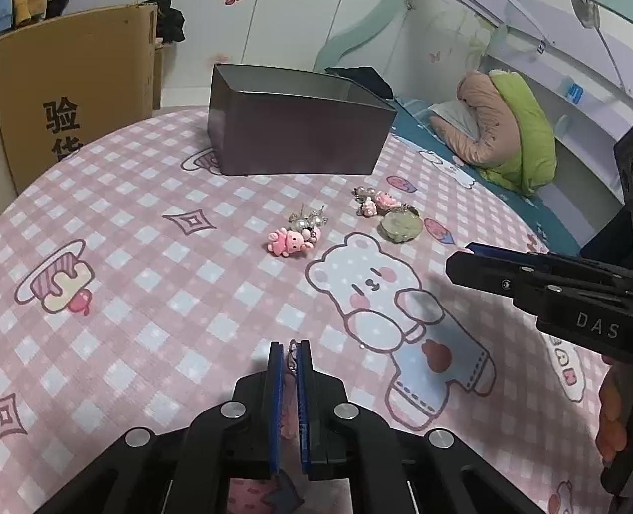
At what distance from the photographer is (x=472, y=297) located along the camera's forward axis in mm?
204

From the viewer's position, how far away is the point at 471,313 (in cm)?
19.2

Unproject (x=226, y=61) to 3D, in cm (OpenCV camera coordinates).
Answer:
(-40.9, -94.9, 122.4)

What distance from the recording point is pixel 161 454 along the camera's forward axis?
0.198 feet

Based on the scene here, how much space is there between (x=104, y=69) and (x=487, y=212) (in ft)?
2.72

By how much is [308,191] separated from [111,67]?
2.261 feet

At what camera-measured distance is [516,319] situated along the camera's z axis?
20.3cm

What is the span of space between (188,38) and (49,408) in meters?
1.52

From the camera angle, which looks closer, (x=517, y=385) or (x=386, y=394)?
(x=386, y=394)

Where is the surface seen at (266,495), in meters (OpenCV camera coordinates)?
(-0.017, 0.091, 0.090)

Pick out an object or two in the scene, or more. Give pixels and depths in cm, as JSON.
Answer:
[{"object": "tablecloth", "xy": [132, 289], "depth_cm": 13.5}]

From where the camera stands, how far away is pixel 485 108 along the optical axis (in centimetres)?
122.7

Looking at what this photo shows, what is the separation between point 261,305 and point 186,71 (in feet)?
4.88

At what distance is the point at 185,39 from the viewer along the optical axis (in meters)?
1.05

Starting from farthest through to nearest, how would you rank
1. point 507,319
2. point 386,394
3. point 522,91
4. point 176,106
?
point 522,91
point 176,106
point 507,319
point 386,394

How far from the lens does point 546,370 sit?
0.574 feet

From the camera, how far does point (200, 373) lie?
0.12 m

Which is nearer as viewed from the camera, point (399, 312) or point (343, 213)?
point (399, 312)
